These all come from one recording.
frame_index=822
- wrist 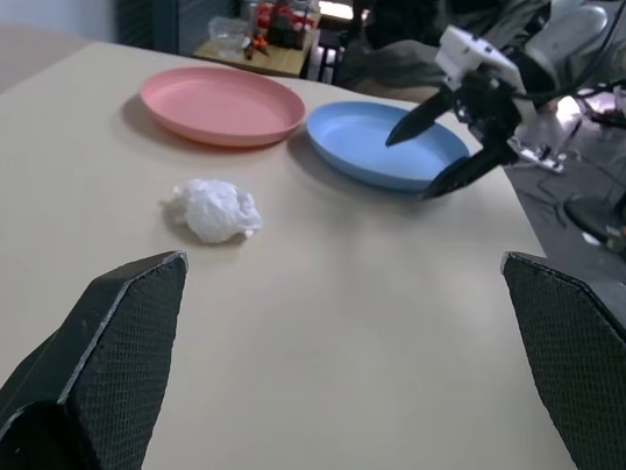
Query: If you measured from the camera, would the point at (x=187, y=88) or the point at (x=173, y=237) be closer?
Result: Measured from the camera, the closer of the point at (x=187, y=88) and the point at (x=173, y=237) is the point at (x=173, y=237).
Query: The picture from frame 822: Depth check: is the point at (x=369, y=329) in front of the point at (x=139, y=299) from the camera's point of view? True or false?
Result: False.
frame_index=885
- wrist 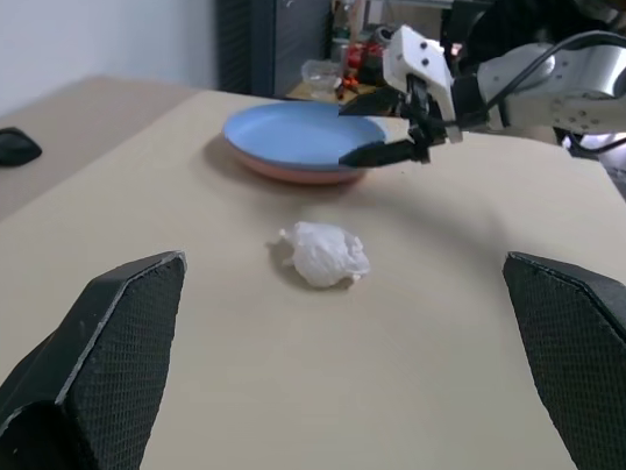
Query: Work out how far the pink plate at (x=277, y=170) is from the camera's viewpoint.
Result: The pink plate at (x=277, y=170) appears at a camera distance of 471 mm.
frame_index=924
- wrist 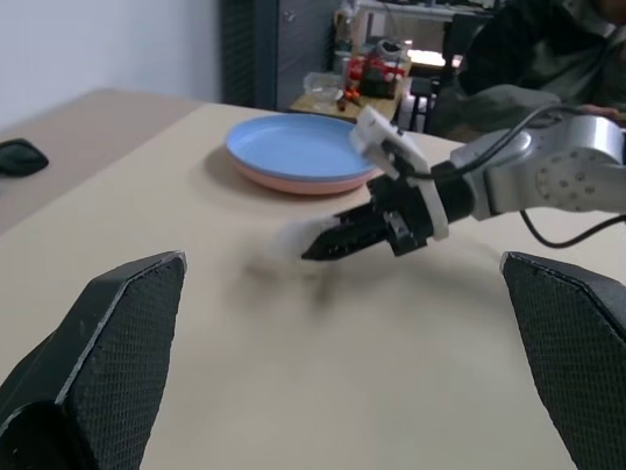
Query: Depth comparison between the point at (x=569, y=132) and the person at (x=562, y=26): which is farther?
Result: Measured from the camera, the farther of the point at (x=569, y=132) and the person at (x=562, y=26) is the person at (x=562, y=26).
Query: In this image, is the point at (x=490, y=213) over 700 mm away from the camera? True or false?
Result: False.
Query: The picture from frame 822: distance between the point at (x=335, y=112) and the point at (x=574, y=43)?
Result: distance from the point at (x=335, y=112) to the point at (x=574, y=43) is roughly 259 mm
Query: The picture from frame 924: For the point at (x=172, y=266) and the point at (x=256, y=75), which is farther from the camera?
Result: Seen from the camera, of the point at (x=172, y=266) and the point at (x=256, y=75) the further one is the point at (x=256, y=75).
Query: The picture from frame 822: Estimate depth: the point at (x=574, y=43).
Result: The camera depth at the point at (x=574, y=43) is 387 mm.
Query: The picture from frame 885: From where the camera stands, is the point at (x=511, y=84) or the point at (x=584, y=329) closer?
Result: Comparing the point at (x=511, y=84) and the point at (x=584, y=329), the smaller distance from the camera belongs to the point at (x=584, y=329).
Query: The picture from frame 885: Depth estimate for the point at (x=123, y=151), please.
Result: The point at (x=123, y=151) has a depth from the camera of 523 mm.
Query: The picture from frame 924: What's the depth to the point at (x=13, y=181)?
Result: The distance from the camera to the point at (x=13, y=181) is 479 mm.
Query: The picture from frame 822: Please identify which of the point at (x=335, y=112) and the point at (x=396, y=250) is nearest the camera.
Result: Between the point at (x=335, y=112) and the point at (x=396, y=250), the one more in the foreground is the point at (x=396, y=250).
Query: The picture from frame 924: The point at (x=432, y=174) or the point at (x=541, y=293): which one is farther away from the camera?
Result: Of the point at (x=432, y=174) and the point at (x=541, y=293), the more remote from the camera is the point at (x=432, y=174).
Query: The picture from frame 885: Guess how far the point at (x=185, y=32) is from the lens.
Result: From where the picture was taken, the point at (x=185, y=32) is about 986 mm away.
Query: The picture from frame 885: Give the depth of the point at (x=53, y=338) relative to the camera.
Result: Measured from the camera, the point at (x=53, y=338) is 65 mm away.
